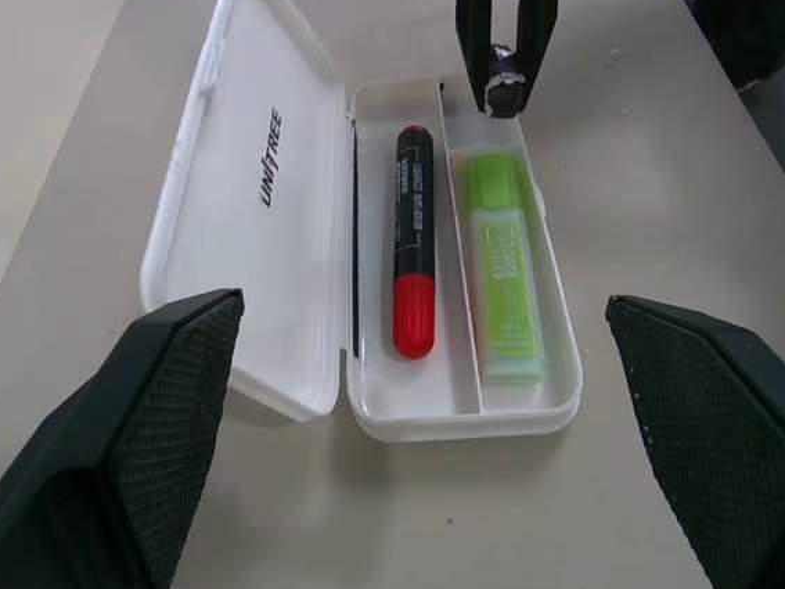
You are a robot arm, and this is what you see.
The green marker at (507, 312) has a width of 2.5 cm.
Between the red marker at (414, 216) and the white lid, the nearer to the camera turns out to be the white lid.
The width across the red marker at (414, 216) works out to 1.7 cm.
